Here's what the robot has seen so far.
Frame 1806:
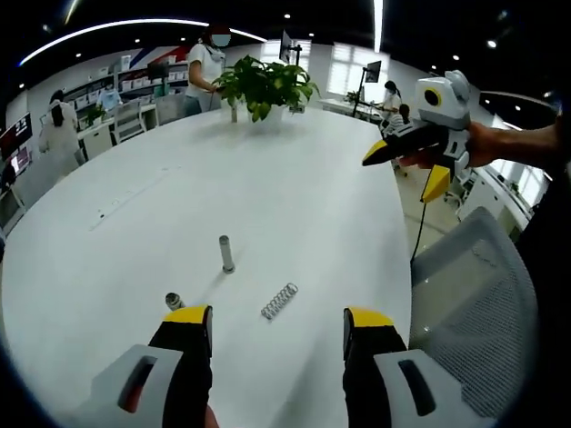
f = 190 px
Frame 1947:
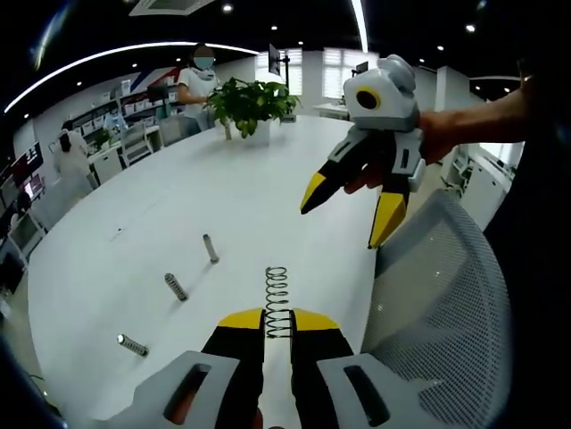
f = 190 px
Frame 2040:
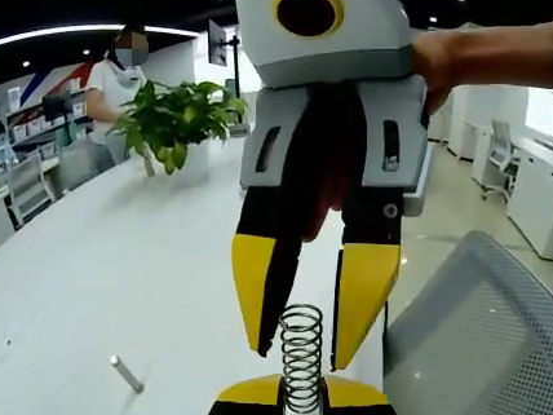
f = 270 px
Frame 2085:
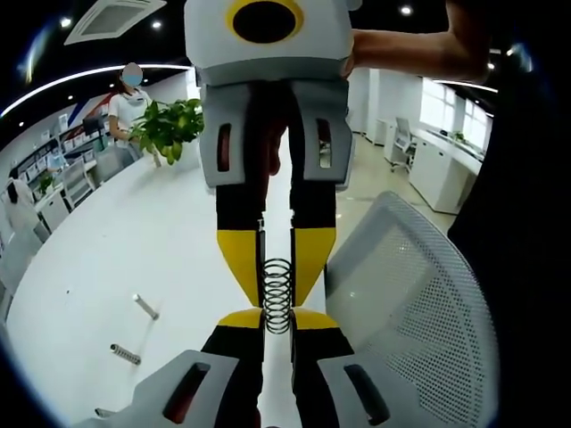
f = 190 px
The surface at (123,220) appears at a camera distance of 43.0 cm.
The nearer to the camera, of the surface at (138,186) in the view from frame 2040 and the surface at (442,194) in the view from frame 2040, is the surface at (138,186) in the view from frame 2040.
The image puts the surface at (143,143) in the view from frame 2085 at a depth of 58.0 cm.
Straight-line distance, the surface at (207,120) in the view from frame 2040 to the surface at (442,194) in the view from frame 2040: 277.3 cm.
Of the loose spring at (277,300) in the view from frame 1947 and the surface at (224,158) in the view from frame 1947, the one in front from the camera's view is the loose spring at (277,300) in the view from frame 1947.
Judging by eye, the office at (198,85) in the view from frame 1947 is 108.7 cm from the camera.
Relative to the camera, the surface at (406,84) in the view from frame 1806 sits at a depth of 335.6 cm.
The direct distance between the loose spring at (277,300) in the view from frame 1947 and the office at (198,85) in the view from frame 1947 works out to 158.9 cm.
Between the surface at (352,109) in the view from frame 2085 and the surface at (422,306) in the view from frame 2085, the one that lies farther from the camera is the surface at (352,109) in the view from frame 2085.
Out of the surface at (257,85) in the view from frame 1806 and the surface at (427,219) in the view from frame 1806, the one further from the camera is the surface at (427,219) in the view from frame 1806.
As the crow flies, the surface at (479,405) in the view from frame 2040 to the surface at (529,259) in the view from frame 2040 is 228.9 cm.
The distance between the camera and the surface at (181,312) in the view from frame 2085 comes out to 23.6 cm.
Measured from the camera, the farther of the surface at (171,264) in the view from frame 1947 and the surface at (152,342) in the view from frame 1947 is the surface at (171,264) in the view from frame 1947.
